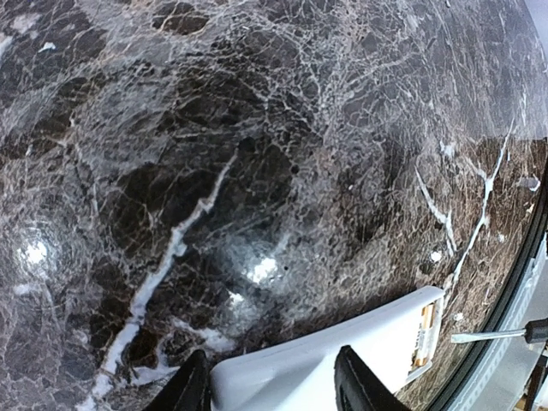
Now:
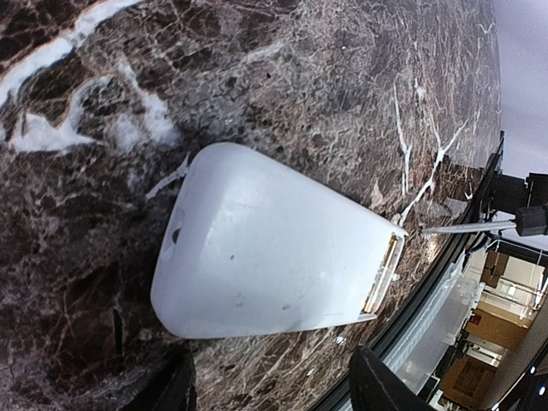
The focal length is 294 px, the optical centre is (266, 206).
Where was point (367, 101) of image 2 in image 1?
[390, 214]
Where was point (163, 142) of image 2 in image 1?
[225, 350]
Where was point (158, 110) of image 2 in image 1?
[214, 335]
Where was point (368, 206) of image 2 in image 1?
[413, 292]
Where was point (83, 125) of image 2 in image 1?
[170, 362]
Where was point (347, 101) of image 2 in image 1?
[367, 232]
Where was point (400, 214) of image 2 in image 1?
[452, 273]
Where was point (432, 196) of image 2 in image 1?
[489, 228]
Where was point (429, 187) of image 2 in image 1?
[483, 225]
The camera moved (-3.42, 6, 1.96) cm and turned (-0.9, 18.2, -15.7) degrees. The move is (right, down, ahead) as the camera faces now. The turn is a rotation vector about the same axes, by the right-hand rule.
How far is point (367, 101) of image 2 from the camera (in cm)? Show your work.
Match in image 1: (390, 214)
Lens distortion: too large to triangulate
Estimated depth ≈ 12.4 cm
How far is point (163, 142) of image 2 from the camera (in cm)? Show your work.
Match in image 1: (225, 350)
Lens distortion: too large to triangulate
Estimated depth ≈ 7.2 cm
